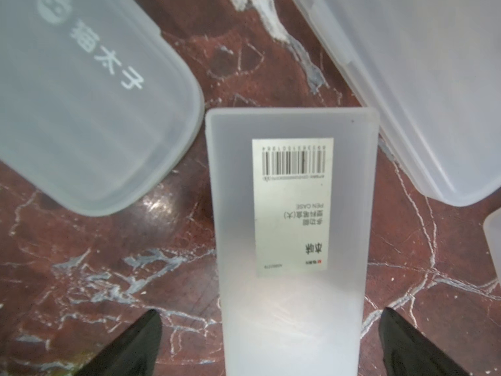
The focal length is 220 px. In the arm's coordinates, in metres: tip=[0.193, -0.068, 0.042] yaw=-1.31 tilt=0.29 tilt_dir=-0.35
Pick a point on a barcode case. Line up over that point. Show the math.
Barcode case: at (290, 337)
Spot straight below the gripper: (266, 303)
Gap right in the picture ≈ 0.012 m
Gap up in the picture ≈ -0.021 m
Picture right, in the arm's axes = (cos(yaw), sin(yaw)) = (cos(-1.31), sin(-1.31)) = (0.258, -0.966)
Picture up, in the arm's axes = (-sin(yaw), cos(yaw)) = (0.966, 0.258)
Move = gap right * picture right + gap up * picture up = 0.012 * (0.258, -0.966) + (-0.021) * (0.966, 0.258) = (-0.017, -0.017) m
Goal = tip + move = (0.193, -0.068) + (-0.017, -0.017) = (0.176, -0.085) m
Distance to move = sqrt((-0.017)^2 + (-0.017)^2) = 0.024 m
Lined up already (within 0.02 m)? 0.024 >= 0.02, so no
